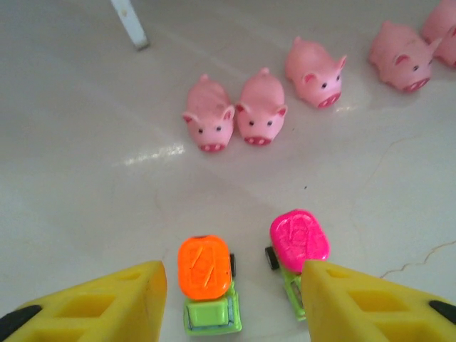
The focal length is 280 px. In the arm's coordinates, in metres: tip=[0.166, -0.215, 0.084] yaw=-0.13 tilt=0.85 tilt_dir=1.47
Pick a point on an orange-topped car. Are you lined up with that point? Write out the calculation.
Orange-topped car: at (206, 265)
Going straight down, the gripper lands at: (237, 280)
Error right in the picture ~ -0.014 m
Error up in the picture ~ 0.005 m
Picture right, in the arm's axes = (cos(yaw), sin(yaw)) = (cos(-0.13), sin(-0.13)) = (0.992, -0.130)
Picture up, in the arm's axes = (-sin(yaw), cos(yaw)) = (0.130, 0.992)
Move = error right * picture right + error up * picture up = -0.014 * (0.992, -0.130) + 0.005 * (0.130, 0.992) = (-0.013, 0.007) m
Target = tip + move = (0.166, -0.215) + (-0.013, 0.007) = (0.153, -0.208) m
Length of the move = sqrt((-0.013)**2 + 0.007**2) = 0.015 m
Lined up (within 0.02 m)? 0.015 < 0.02, so yes
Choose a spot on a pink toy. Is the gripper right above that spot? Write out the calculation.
Pink toy: at (312, 70)
Going straight down, the gripper lands at: (237, 280)
Error right in the picture ~ 0.051 m
Error up in the picture ~ 0.123 m
Picture right, in the arm's axes = (cos(yaw), sin(yaw)) = (cos(-0.13), sin(-0.13)) = (0.992, -0.130)
Picture up, in the arm's axes = (-sin(yaw), cos(yaw)) = (0.130, 0.992)
Move = error right * picture right + error up * picture up = 0.051 * (0.992, -0.130) + 0.123 * (0.130, 0.992) = (0.067, 0.115) m
Target = tip + move = (0.166, -0.215) + (0.067, 0.115) = (0.233, -0.100) m
Length of the move = sqrt(0.067**2 + 0.115**2) = 0.133 m
Lined up (within 0.02 m)? 0.133 >= 0.02, so no
